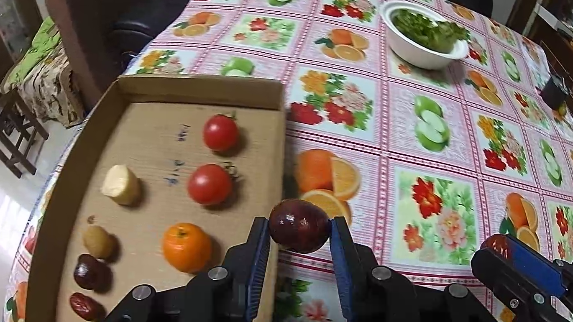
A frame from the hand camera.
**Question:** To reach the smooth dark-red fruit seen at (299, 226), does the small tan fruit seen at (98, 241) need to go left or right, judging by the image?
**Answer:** right

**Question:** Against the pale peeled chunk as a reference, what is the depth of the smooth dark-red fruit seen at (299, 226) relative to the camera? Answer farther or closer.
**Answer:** closer

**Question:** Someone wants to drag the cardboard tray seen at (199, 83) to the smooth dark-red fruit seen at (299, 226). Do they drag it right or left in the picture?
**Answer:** right

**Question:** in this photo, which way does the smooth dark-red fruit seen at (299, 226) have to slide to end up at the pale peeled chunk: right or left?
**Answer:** left

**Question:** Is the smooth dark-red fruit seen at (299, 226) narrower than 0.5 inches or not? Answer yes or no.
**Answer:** no

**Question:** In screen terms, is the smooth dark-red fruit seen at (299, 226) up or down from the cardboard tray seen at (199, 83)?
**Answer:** down

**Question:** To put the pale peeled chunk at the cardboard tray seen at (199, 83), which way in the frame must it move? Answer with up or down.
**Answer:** up

